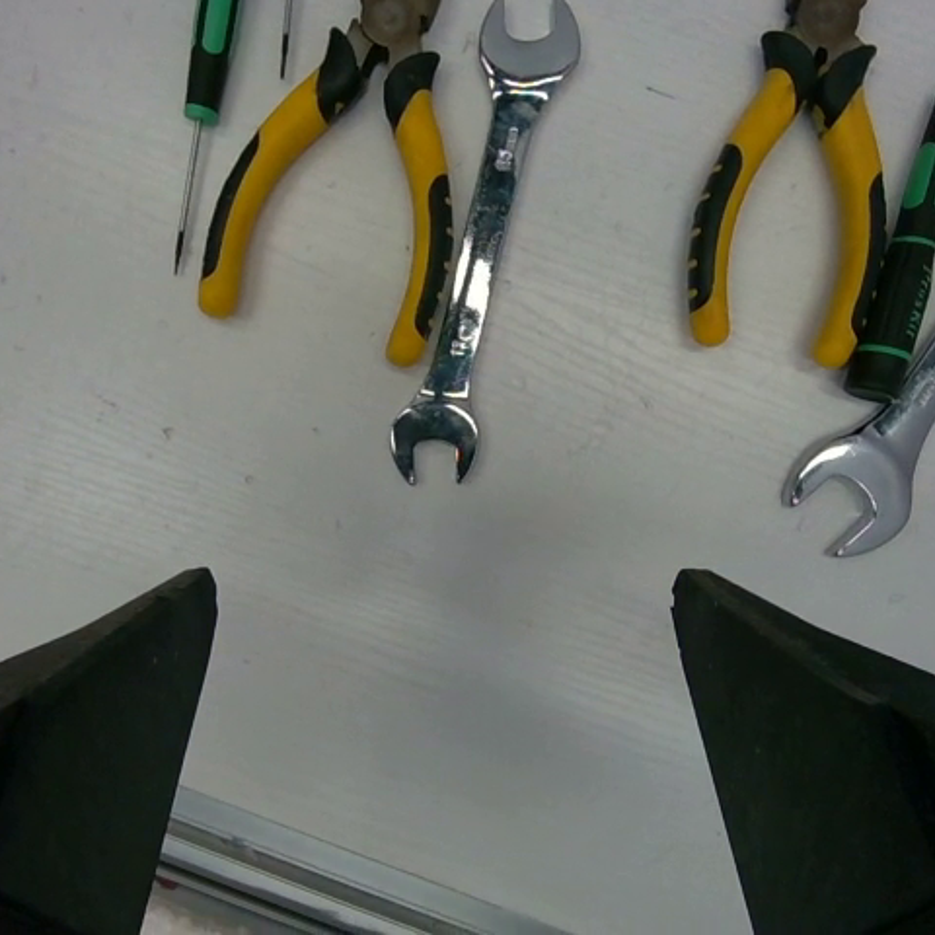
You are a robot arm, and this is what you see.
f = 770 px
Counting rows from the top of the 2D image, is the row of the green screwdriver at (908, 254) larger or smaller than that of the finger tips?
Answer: The row number is smaller for the green screwdriver at (908, 254).
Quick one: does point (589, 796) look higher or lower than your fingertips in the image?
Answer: Point (589, 796) is lower in the image.
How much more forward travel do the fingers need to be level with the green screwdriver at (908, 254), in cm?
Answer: I'd say 11.8 cm.
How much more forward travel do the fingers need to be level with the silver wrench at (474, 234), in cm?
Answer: I'd say 13.6 cm.
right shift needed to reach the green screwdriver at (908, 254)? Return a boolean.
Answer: true
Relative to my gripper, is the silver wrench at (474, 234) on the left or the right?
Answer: Hmm, right.
